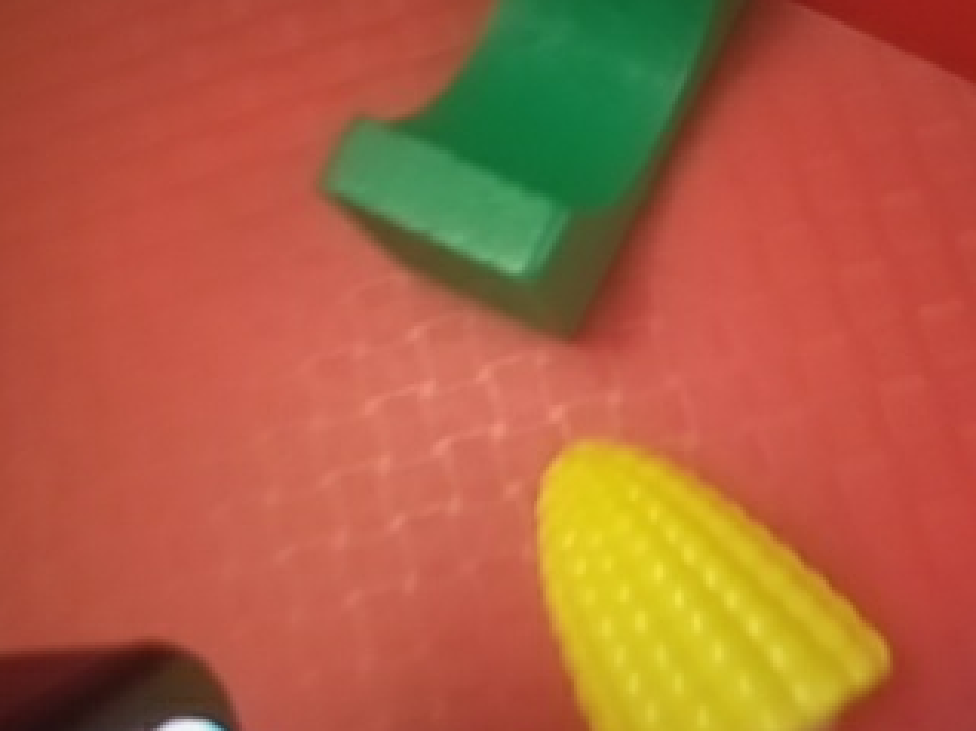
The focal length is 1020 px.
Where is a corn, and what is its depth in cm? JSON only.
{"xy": [692, 628], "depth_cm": 10.5}
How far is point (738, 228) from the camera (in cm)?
14.2
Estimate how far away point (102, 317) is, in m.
0.151
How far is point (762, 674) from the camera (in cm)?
10.1
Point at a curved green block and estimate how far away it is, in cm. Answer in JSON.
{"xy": [563, 53], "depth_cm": 13.7}
